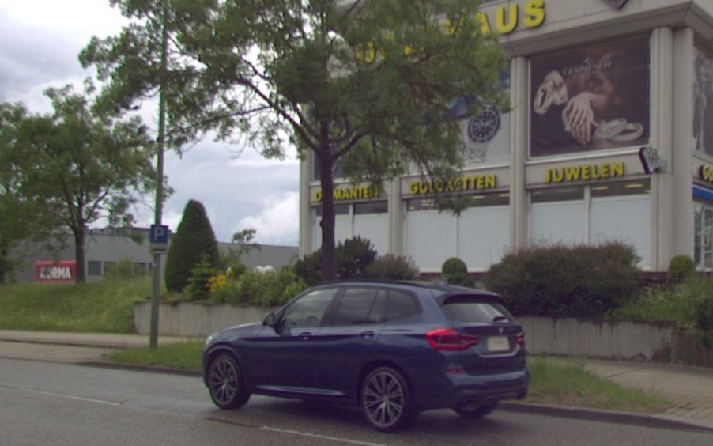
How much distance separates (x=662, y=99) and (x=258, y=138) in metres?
12.0

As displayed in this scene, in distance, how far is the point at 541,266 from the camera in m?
18.5

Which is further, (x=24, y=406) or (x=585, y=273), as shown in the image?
(x=585, y=273)

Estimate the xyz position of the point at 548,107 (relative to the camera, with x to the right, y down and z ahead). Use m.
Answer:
(6.23, -3.63, 25.24)

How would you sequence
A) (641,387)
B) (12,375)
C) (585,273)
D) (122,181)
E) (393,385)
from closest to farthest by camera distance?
(393,385)
(641,387)
(12,375)
(585,273)
(122,181)

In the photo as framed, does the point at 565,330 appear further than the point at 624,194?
No

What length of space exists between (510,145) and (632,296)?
28.9 feet

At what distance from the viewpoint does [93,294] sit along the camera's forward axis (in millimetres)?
36793

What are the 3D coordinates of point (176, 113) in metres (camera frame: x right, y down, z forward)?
(-2.98, -1.77, 13.61)

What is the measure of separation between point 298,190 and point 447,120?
62.3 ft

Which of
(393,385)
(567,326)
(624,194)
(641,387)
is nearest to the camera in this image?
(567,326)

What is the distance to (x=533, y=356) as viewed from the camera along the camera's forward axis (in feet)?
24.4

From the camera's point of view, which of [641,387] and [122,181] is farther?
[122,181]

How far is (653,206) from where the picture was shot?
73.3 ft

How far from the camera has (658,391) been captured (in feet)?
35.0

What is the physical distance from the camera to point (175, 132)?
43.7 ft

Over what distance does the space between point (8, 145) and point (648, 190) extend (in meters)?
28.1

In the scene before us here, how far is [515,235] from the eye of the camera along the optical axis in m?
25.5

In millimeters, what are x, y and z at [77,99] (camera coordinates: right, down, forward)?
(-13898, -5974, 41149)

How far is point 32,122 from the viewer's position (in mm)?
38656

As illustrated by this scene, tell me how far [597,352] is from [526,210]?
18.0 meters

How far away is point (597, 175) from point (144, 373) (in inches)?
567

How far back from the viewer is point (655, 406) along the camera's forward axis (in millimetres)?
9685
